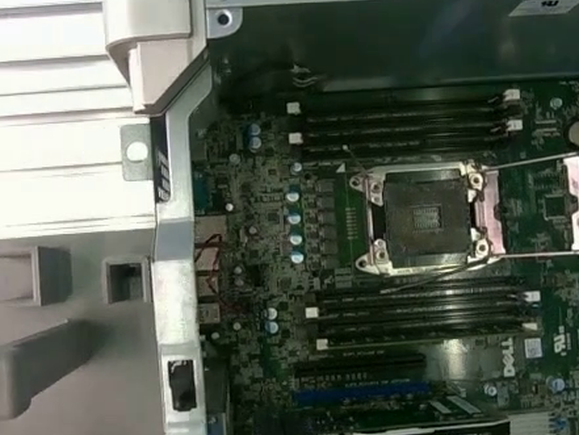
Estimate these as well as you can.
Prompt: distance pixel 147,266 and pixel 507,29
Use centimetres. Roughly is fine. Leave out the unit.
Response: 25

Prompt: Please tell me the depth of pixel 37,120 as seen from the camera. Use centimetres. Roughly is fine. Leave out the unit.
Response: 36

Prompt: What is the Euclidean distance between pixel 17,280 and pixel 21,296 (centimetres)? Roughly is fine. Leave out the unit.
Response: 1

Prompt: Estimate the distance from the camera to pixel 507,29. Use centimetres. Roughly is fine. Leave out the unit.
Response: 29

Prompt: Check whether pixel 519,164 lies at a greater depth than pixel 147,266. Write 1 for yes and 0 for no.
Response: 1

Prompt: distance from camera to pixel 416,249 (centimetres)? Roughly is fine. Leave out the unit.
Response: 36

